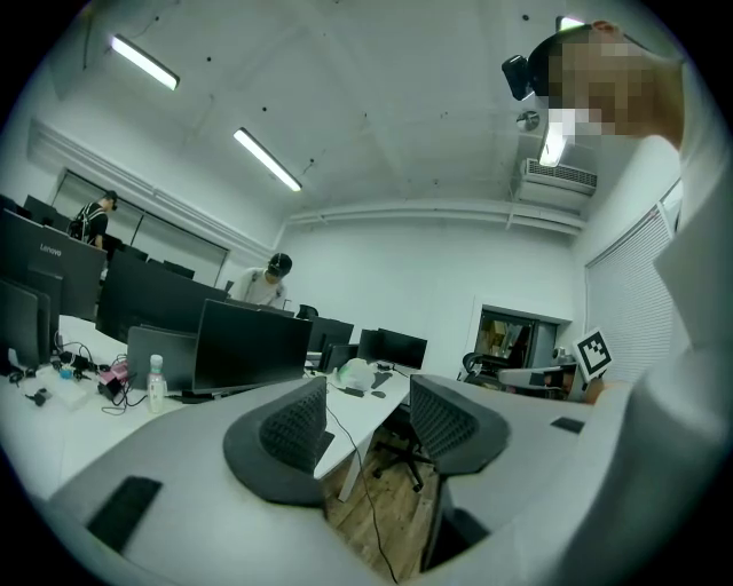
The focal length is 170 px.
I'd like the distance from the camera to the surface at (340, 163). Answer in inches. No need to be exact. 91 in.
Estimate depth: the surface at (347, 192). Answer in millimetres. 2962 mm.
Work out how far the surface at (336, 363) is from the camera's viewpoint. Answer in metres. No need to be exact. 1.37 m.
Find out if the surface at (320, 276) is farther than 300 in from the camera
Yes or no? No.
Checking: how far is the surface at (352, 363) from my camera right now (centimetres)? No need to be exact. 127 cm.
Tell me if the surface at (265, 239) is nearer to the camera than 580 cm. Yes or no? Yes.
